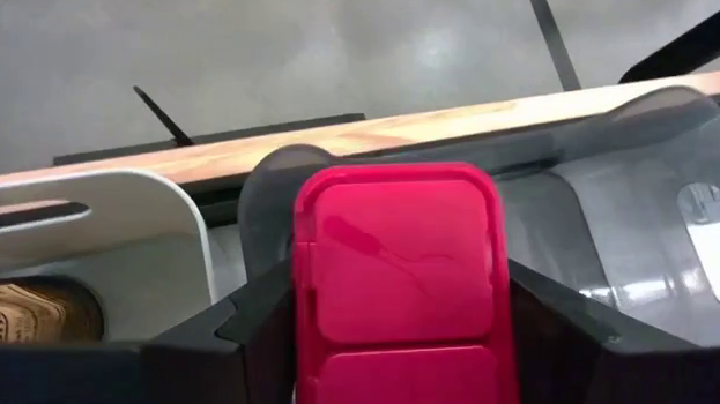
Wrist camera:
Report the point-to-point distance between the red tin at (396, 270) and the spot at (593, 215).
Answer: In the real scene, the red tin at (396, 270) and the spot at (593, 215) are separated by 0.191 meters, point to point.
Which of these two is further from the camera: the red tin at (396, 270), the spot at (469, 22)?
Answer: Measured from the camera, the farther of the red tin at (396, 270) and the spot at (469, 22) is the spot at (469, 22).
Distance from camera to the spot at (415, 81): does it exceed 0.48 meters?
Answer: yes
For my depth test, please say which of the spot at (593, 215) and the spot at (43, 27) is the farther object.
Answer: Between the spot at (593, 215) and the spot at (43, 27), the more distant from the lens is the spot at (43, 27).
